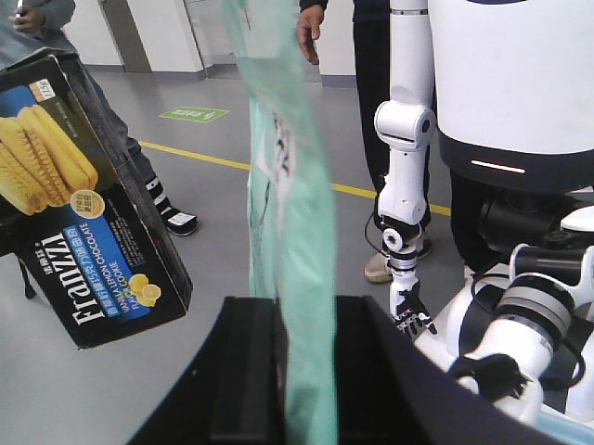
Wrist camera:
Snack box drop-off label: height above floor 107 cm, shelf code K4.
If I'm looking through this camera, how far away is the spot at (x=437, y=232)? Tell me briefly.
Roughly 185.9 cm from the viewpoint.
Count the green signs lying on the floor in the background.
One
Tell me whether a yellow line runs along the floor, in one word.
Yes
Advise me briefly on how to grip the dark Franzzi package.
Grip it gently to avoid crushing it.
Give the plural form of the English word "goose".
Geese
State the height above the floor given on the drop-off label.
107 cm
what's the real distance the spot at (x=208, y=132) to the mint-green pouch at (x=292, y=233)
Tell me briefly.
Best guess: 354.8 cm.
